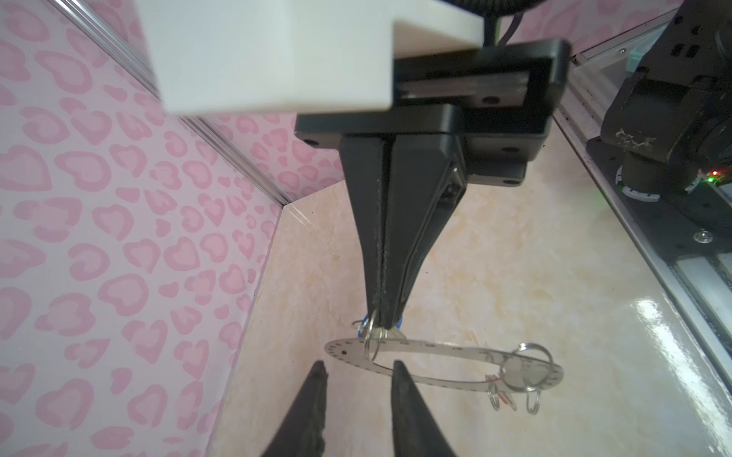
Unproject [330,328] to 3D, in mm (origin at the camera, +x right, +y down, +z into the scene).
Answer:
(-49, 177, 486)

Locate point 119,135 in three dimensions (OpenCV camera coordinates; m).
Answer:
(-0.481, -0.178, 0.521)

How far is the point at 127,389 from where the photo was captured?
17.26 inches

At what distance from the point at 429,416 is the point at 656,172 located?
39.4cm

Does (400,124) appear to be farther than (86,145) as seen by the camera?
No

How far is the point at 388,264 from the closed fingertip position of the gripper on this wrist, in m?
0.04

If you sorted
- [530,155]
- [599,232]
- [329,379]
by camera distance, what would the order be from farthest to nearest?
1. [329,379]
2. [599,232]
3. [530,155]

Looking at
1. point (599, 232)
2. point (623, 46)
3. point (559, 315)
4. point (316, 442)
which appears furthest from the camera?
point (623, 46)

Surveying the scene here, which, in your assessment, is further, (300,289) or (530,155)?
(300,289)

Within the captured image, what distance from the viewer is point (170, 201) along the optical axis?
0.57 metres

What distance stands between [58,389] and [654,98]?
81.1 cm

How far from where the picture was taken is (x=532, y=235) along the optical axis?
0.38 metres

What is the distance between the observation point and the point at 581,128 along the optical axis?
426 mm

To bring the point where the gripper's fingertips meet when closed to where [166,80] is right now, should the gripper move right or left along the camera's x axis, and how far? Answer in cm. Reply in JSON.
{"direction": "left", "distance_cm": 2.8}

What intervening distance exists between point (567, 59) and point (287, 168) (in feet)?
2.52

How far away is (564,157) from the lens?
1.364ft

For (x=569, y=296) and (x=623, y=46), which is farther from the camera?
(x=623, y=46)

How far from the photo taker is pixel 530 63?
0.08 metres

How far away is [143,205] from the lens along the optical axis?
52.9 centimetres

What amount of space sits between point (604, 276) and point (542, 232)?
0.279ft

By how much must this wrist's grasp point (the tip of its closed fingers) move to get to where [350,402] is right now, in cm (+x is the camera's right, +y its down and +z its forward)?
(-0.7, 19.9, 29.9)

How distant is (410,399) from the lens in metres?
0.07

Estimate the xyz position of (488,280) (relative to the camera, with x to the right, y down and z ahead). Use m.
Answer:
(0.197, 0.073, 0.381)

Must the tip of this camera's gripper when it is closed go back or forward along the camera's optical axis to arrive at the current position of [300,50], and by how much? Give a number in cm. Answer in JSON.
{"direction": "back", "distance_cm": 6.2}

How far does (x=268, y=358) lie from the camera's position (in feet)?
1.73

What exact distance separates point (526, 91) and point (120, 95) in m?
0.75

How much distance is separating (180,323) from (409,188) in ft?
2.01
